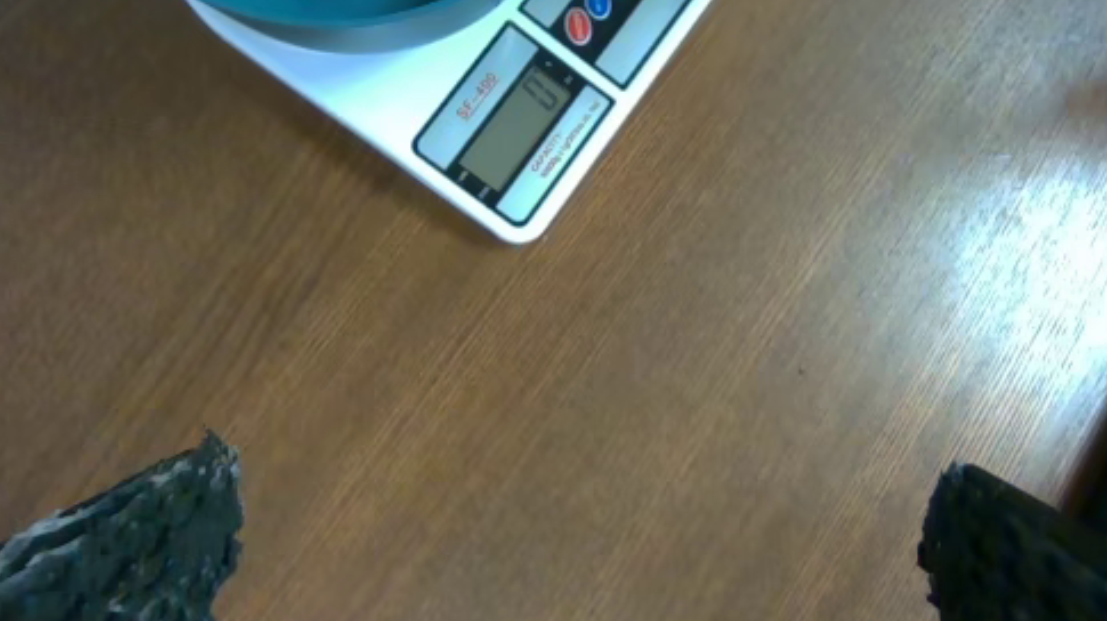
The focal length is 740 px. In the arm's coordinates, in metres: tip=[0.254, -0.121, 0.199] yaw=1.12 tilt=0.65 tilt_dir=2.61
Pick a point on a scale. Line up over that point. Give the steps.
Scale: at (494, 108)
Going straight down, the gripper lands at: (557, 416)
Gap right in the picture ≈ -0.029 m
Gap up in the picture ≈ 0.122 m
Picture right, in the arm's axes = (cos(yaw), sin(yaw)) = (cos(1.12), sin(1.12)) = (0.436, 0.900)
Picture up, in the arm's axes = (-sin(yaw), cos(yaw)) = (-0.900, 0.436)
Move = gap right · picture right + gap up · picture up = -0.029 · (0.436, 0.900) + 0.122 · (-0.900, 0.436) = (-0.122, 0.027) m
New position = tip + move = (0.254, -0.121) + (-0.122, 0.027) = (0.132, -0.094) m
Distance to move = √((-0.122)² + 0.027²) = 0.125 m
Lined up before the move (within 0.02 m)? 0.125 ≥ 0.02, so no
